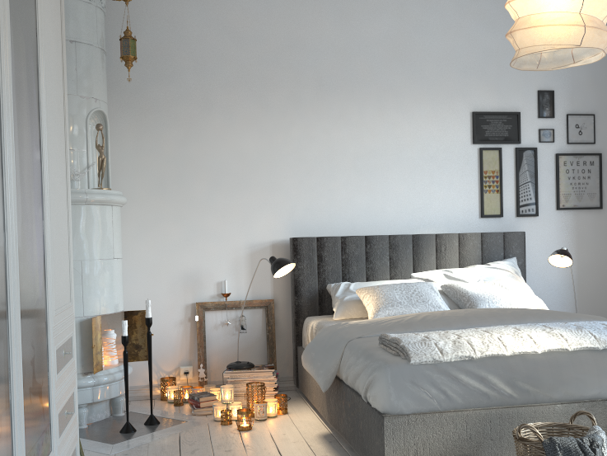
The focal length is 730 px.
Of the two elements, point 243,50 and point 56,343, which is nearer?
point 56,343

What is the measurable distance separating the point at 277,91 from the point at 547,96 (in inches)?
78.7

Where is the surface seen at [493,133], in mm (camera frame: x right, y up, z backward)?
(1377, 678, -5302)

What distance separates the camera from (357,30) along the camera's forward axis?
203 inches

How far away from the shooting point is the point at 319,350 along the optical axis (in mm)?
3840

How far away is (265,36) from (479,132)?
5.47 feet

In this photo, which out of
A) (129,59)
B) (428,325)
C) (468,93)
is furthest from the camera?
(468,93)

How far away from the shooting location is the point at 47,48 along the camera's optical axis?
2.22 m

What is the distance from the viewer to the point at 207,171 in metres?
4.95

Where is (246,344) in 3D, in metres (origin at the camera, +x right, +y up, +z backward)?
(-0.39, -0.79, -4.97)

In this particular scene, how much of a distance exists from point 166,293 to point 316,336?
51.1 inches

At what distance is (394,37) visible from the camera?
17.1 feet

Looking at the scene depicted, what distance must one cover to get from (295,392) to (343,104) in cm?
201

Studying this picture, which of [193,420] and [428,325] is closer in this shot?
[428,325]

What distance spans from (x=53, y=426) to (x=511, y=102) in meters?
4.23

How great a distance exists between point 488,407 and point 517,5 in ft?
5.14

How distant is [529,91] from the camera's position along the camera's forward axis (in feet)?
17.6

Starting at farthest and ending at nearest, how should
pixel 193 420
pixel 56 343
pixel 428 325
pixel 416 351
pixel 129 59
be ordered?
pixel 129 59
pixel 193 420
pixel 428 325
pixel 416 351
pixel 56 343

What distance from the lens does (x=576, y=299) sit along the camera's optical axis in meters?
5.41

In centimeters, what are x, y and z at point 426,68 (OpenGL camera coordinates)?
(87, 113, -524)

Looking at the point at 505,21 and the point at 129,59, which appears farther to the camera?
the point at 505,21

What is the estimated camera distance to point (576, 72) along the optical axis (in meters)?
5.44

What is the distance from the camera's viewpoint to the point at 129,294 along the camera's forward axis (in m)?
4.84
